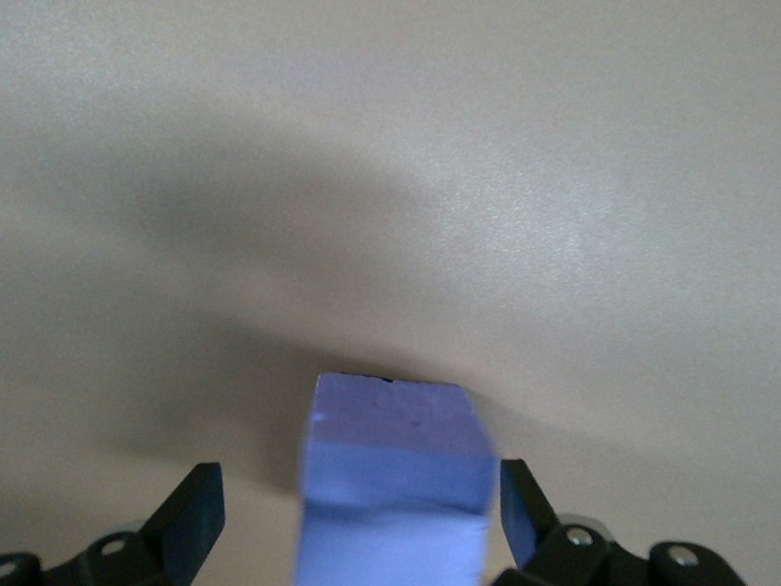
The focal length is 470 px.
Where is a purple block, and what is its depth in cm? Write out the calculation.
Position in the image: (403, 463)
Edge pixels: (301, 478), (494, 490)
Size in pixels = sqrt((494 - 301)**2 + (490 - 478)**2) = 193 px
Physical size ~ 5.6 cm
Depth = focal length * physical size / size in pixels = 470 * 5.6 / 193 = 13.6 cm
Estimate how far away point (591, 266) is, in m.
0.185
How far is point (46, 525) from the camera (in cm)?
20.1
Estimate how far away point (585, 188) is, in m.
0.179
